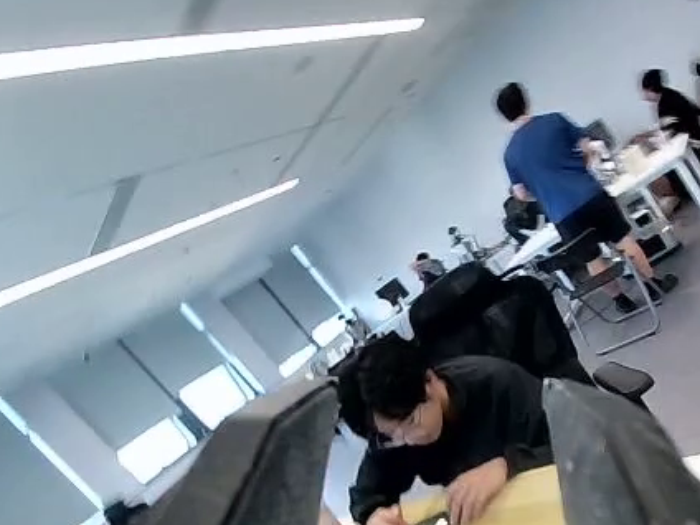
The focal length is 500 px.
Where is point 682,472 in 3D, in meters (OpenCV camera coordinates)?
(0.043, 0.027, 0.056)

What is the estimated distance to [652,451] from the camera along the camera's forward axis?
0.194 ft

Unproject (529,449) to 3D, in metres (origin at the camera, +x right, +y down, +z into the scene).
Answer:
(0.334, 0.349, 0.863)

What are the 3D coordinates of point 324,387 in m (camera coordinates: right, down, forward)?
(-0.005, 0.023, 0.091)

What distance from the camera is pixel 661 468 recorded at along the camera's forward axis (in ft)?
0.186

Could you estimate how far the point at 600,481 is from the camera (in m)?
0.063

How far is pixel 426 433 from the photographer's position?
909 millimetres

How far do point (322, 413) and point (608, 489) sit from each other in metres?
0.049

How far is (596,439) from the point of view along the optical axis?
2.59 inches

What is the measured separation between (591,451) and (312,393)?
4.7 centimetres

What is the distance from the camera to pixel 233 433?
0.245 ft

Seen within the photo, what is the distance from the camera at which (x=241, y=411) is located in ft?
0.266

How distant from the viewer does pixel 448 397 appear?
3.141 feet

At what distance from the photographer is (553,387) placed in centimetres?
8.6
